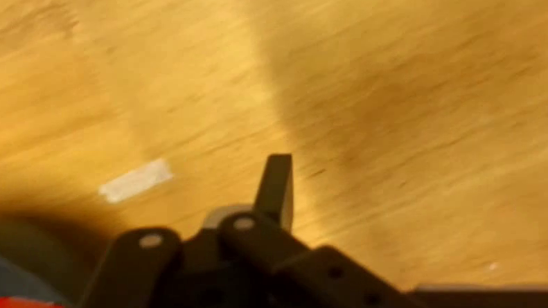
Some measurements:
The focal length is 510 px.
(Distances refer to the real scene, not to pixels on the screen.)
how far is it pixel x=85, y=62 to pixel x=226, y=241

The estimated distance from pixel x=226, y=241 to pixel x=85, y=62 is 19.5 cm.

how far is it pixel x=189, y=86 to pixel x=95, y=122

The estimated distance from pixel x=95, y=122 to pixel x=189, y=86 is 5.5 cm.

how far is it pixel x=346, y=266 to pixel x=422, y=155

The estimated distance from pixel x=422, y=155 to pixel x=346, y=266 is 18.5 cm.

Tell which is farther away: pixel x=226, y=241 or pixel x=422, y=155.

Between pixel x=226, y=241 and pixel x=422, y=155, the greater distance from the camera belongs to pixel x=422, y=155.

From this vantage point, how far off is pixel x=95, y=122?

The estimated depth of pixel x=95, y=122 from the camera is 28.4 cm.

